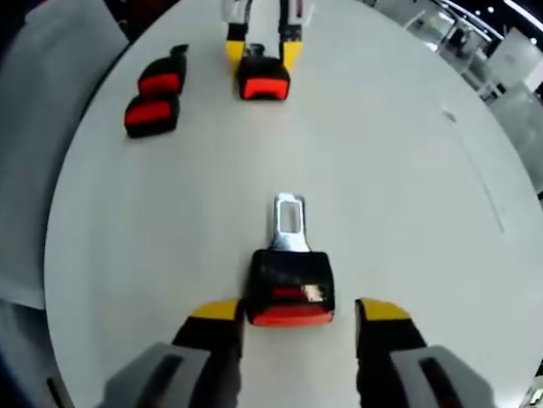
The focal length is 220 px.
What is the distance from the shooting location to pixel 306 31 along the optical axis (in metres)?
0.34

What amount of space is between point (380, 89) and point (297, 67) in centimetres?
13.2

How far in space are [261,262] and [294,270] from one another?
19 millimetres

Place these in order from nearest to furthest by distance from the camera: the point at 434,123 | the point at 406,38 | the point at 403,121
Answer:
the point at 403,121 < the point at 434,123 < the point at 406,38

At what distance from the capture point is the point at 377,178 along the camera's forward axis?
0.19 metres

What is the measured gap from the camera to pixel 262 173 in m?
0.17

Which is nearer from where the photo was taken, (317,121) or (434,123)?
(317,121)

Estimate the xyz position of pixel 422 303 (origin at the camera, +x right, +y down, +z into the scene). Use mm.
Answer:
(127, 87, 138)

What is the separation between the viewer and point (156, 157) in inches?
6.46

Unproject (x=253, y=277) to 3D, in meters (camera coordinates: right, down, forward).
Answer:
(-0.011, 0.042, 0.119)

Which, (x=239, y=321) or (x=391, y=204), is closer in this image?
(x=239, y=321)

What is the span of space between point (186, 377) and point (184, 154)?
161 millimetres

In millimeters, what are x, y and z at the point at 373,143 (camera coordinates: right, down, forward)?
(107, -65, 207)

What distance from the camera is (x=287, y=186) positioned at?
168mm

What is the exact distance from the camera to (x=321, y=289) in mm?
113

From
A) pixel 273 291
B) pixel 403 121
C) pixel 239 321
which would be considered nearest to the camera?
pixel 239 321

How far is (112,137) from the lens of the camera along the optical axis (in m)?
0.17

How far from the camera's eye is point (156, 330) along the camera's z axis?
0.11 meters

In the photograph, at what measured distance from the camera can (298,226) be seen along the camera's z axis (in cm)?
14.7

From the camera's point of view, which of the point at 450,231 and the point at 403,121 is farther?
the point at 403,121

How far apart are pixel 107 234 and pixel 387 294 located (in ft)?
0.72

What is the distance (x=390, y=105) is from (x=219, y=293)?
30.8 centimetres

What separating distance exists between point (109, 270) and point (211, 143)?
133 mm
